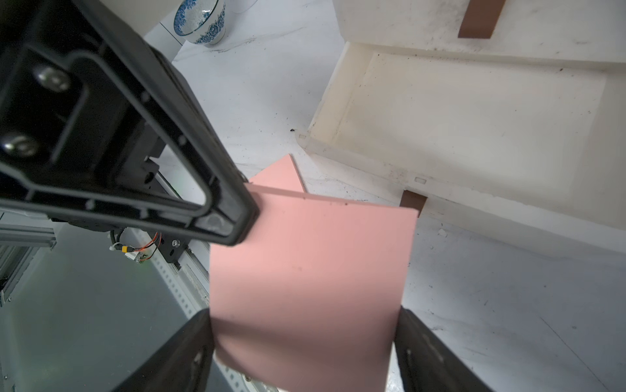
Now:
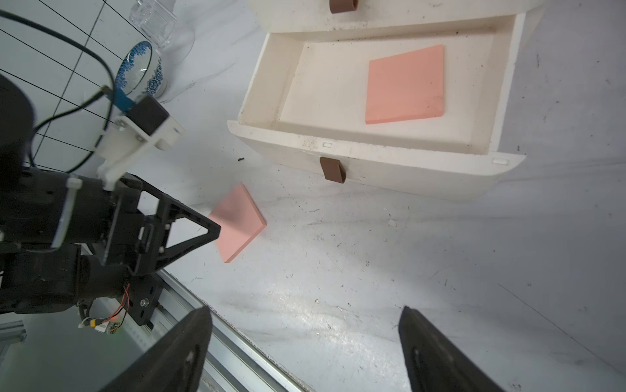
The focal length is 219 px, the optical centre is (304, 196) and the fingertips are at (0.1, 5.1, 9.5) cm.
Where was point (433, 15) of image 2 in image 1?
[569, 52]
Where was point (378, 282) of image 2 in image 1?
[415, 284]
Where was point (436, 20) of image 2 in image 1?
[567, 57]
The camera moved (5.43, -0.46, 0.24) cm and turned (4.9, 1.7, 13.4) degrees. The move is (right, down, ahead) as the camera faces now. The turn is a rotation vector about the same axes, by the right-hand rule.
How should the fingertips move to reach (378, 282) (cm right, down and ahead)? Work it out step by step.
Same point in image 1: (415, 284)
Lens distortion: small
With the camera's turn undone = (415, 284) rotated by (-4.9, -1.7, -13.4) degrees = (430, 276)
Disparity in x = 430 − 378 = 52 px
Pixels from centre = 430 − 304 = 126 px
Depth = (focal length × move right − pixels from centre × move ahead) / disparity = (219 × 5.43 − 126 × 0.24) / 52 = (1189.17 − 30.24) / 52 = 1158.93 / 52 = 22.3 cm
Right of the camera ≈ 7.5 cm
Down from the camera ≈ 8.2 cm
Offset = (right, down, depth) − fingertips = (7.5, 8.2, 22.3) − (0.1, 5.1, 9.5) = (7.4, 3.1, 12.8) cm
Between the fingers? no
